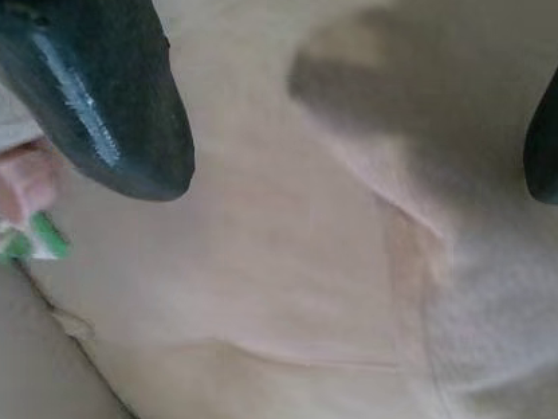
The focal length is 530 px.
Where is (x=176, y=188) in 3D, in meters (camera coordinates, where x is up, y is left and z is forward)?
(0.004, 0.019, 0.104)

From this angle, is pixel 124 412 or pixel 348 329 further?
pixel 124 412

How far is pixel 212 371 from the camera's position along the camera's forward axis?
543mm

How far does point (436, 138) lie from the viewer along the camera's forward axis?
105 mm

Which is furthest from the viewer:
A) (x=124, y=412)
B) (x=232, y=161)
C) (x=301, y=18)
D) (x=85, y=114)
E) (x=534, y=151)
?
(x=124, y=412)

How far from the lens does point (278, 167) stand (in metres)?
0.34

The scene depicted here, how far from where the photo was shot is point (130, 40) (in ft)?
0.23

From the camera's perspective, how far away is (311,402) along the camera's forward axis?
1.526 feet

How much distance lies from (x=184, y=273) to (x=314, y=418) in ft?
0.57

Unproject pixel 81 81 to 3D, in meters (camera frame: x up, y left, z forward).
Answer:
(0.015, 0.023, 0.065)

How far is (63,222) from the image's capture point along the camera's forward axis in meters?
0.54

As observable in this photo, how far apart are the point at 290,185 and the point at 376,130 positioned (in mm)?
232

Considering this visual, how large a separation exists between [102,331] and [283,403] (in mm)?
267

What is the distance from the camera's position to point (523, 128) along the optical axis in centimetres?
10.5

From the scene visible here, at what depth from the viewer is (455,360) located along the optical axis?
130 mm

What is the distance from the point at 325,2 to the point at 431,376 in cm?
18.8

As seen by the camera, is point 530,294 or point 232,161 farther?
point 232,161

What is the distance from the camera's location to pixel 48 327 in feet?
2.40

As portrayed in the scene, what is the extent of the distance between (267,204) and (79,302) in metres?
0.37

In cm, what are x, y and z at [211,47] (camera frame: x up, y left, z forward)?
(9.1, 3.8, 31.7)

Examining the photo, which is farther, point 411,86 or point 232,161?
point 232,161

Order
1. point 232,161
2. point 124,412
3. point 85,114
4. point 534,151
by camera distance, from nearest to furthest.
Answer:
1. point 85,114
2. point 534,151
3. point 232,161
4. point 124,412

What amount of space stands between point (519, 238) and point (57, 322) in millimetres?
735
